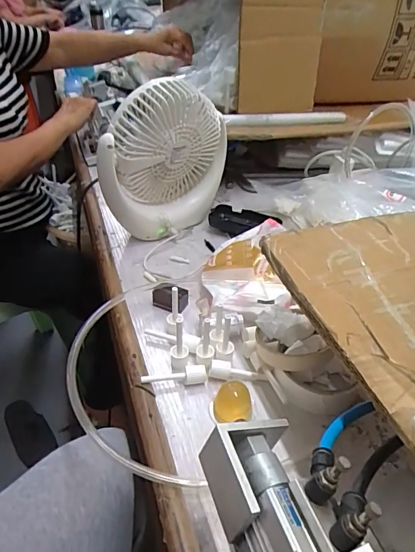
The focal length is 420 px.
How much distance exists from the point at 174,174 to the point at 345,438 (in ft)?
1.340

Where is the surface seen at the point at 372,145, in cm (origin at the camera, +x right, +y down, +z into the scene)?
(31.1, -24.6, 78.2)

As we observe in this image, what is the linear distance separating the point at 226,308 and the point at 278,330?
0.085 meters

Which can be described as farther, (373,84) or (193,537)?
(373,84)

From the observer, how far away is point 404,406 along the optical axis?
0.813 feet

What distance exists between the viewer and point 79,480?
0.391 meters

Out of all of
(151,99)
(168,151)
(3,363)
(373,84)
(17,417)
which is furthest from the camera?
(3,363)

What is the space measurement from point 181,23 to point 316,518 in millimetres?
1185

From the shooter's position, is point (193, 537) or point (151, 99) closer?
point (193, 537)

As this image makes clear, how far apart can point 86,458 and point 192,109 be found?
0.462 metres

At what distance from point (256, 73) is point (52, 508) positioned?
715mm

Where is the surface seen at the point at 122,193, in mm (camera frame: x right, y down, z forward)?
(-115, -112, 560)

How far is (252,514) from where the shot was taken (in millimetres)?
245

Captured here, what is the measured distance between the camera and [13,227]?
0.854 metres

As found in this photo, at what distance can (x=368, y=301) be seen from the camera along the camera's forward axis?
1.065 ft

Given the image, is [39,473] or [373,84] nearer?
[39,473]

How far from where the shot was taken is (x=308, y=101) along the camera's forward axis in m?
0.865

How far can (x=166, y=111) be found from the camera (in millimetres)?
525

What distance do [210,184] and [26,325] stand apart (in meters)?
1.043

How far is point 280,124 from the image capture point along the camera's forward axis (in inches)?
28.10

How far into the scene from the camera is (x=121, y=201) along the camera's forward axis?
574 millimetres

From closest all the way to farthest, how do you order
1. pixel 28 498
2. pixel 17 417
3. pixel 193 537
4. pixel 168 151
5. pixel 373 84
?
pixel 193 537 < pixel 28 498 < pixel 168 151 < pixel 373 84 < pixel 17 417

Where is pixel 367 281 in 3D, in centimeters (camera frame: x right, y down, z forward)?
(13.3, 0.5, 34.6)
